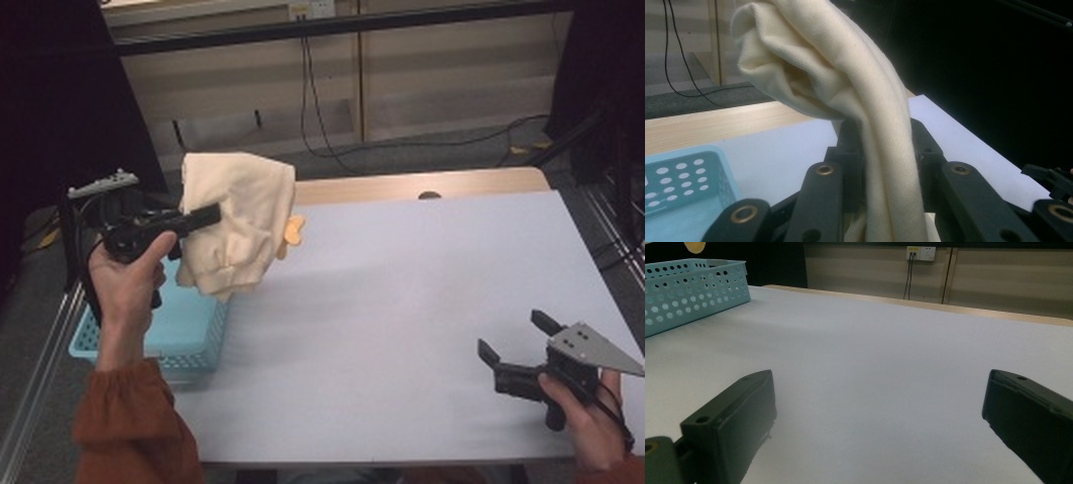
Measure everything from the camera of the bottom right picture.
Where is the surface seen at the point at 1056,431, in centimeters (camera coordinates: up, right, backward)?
(-2.0, 5.8, -6.4)

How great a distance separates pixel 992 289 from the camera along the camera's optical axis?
4.171ft

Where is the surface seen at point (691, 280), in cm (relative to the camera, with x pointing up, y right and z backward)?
(14.3, -29.0, -37.9)

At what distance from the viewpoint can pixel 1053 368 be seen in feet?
0.807

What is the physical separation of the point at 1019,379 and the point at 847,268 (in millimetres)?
1672

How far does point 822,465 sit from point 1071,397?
0.764 ft

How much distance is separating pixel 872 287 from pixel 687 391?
148.8 cm

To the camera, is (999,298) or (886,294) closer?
(999,298)

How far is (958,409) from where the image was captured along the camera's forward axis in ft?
0.653

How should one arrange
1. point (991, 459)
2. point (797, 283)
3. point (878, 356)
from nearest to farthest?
point (991, 459), point (878, 356), point (797, 283)

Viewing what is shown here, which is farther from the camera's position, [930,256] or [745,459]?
[930,256]

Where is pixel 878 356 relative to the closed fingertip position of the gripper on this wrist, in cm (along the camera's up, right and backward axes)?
(1.5, 1.7, -16.8)

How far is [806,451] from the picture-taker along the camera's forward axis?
169mm

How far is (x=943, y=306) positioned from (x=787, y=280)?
1196mm

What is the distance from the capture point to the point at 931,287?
1.405m

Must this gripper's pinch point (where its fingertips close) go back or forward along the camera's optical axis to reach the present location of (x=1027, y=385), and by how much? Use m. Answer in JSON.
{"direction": "back", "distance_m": 0.036}

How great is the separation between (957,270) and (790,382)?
4.543 ft

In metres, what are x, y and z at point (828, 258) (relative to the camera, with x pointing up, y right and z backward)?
(0.774, -0.226, -1.624)

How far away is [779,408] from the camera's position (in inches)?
8.21

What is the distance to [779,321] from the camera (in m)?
0.389

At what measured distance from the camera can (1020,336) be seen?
31.2 cm

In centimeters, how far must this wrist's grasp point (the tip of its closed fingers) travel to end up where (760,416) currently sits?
5.8

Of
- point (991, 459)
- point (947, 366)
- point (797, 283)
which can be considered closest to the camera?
point (991, 459)

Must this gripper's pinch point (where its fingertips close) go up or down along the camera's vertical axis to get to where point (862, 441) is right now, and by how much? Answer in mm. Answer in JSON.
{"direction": "down", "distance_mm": 56}

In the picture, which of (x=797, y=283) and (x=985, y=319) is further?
(x=797, y=283)

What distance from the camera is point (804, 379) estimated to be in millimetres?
244

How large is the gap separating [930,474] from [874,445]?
0.044 meters
